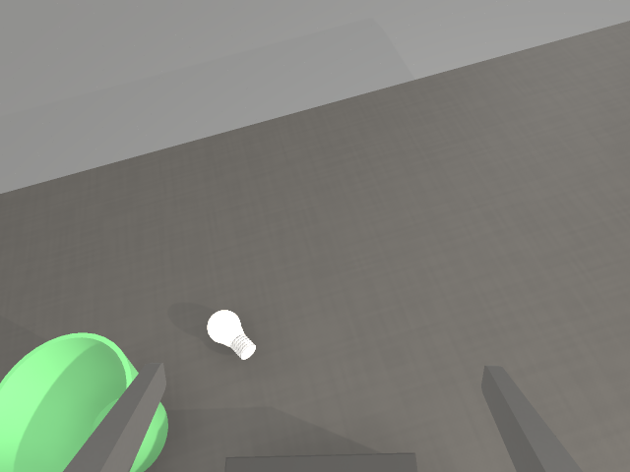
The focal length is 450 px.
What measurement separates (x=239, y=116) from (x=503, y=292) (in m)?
1.586

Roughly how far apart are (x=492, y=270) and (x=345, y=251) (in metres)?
0.117

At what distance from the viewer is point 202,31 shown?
2148 mm

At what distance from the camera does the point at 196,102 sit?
1.859 m

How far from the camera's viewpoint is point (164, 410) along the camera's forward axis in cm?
32.1

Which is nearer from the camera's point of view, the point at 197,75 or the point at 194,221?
the point at 194,221

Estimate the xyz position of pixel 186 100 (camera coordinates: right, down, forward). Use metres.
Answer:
(-0.529, -0.558, 1.873)

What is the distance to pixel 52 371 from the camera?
282 millimetres

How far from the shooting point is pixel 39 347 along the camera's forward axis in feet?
0.885

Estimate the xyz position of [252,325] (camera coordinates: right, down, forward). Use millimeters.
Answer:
(-48, 70, 352)

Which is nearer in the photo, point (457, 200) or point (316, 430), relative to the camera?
point (316, 430)

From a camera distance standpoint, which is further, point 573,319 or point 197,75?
point 197,75

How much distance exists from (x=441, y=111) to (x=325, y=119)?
4.63 inches

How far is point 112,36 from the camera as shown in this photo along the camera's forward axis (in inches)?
87.34

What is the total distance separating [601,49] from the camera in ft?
1.579

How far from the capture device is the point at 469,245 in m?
0.369

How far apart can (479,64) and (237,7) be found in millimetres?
2055
